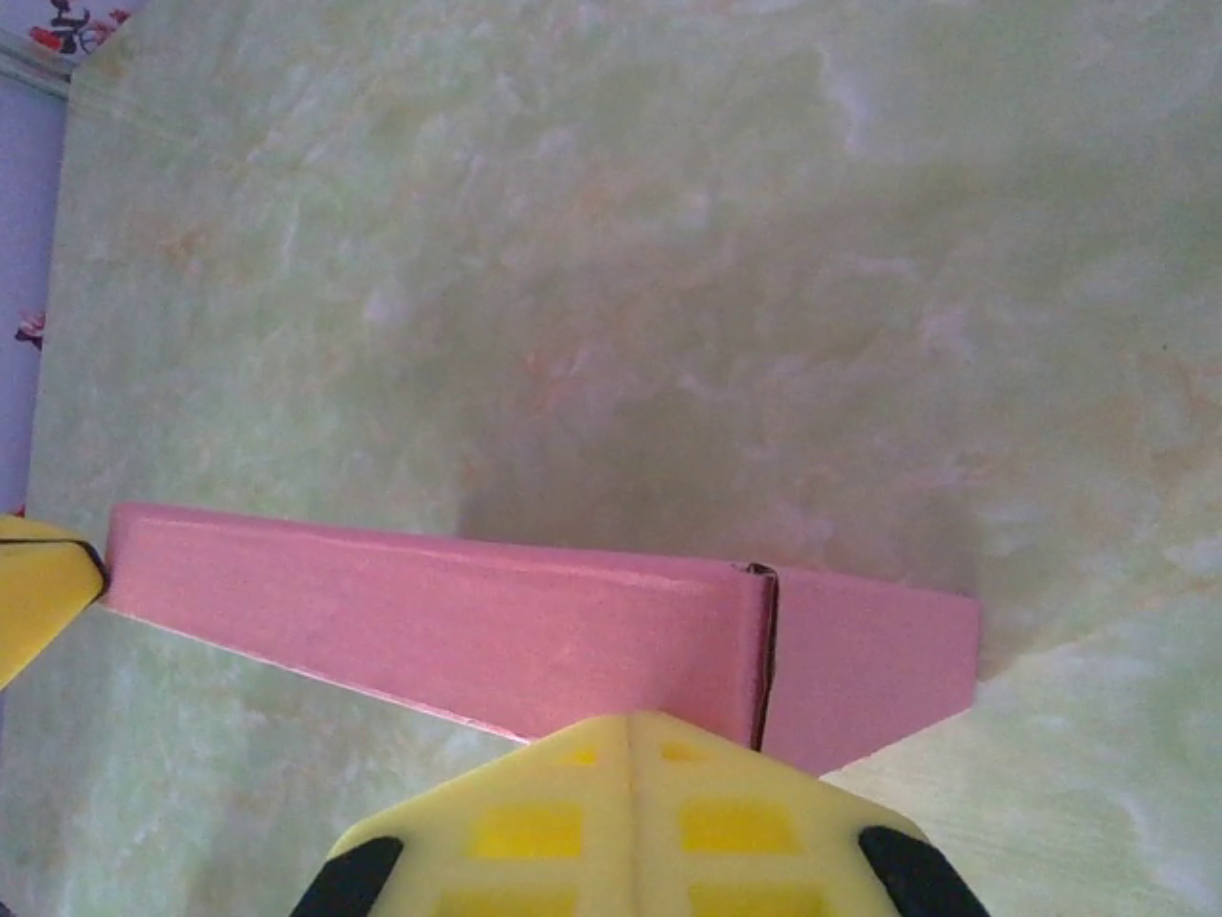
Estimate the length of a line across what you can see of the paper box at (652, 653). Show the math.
Physical span ~ 22.5 cm
Opposite edges: (109, 591), (972, 690)
Span in the image = sqrt((972 - 109)**2 + (690 - 591)**2) = 869 px
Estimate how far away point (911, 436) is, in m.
0.206
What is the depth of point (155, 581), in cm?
18.9
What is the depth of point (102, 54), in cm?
62.5
